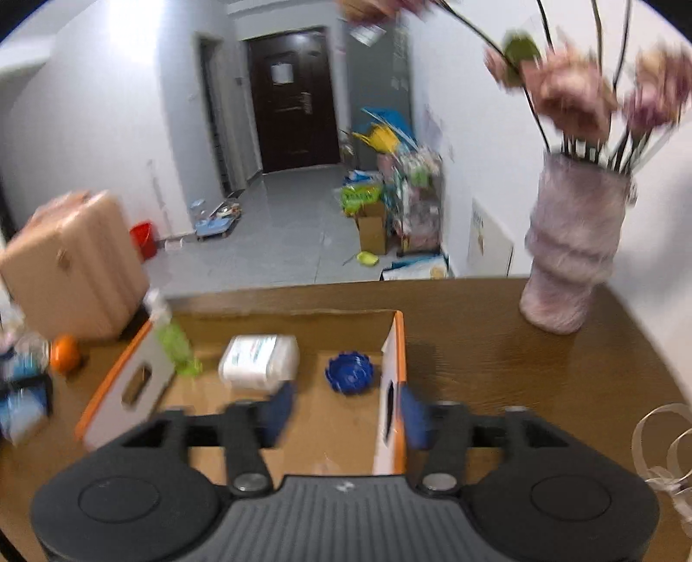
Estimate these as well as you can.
[INFO] depth at the spot at 261,219: 289.4 centimeters
[INFO] tan suitcase position in the image: 74,268
[INFO] green spray bottle position in the image: 173,342
[INFO] the spot at 523,320 → the spot at 318,349 length: 29.8 centimeters
[INFO] 3D distance between the spot at 338,370 and the pink ribbed vase at 571,255: 31.3 centimeters
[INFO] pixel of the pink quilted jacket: pink quilted jacket not visible
[INFO] orange-edged cardboard box (x, y): 400,346
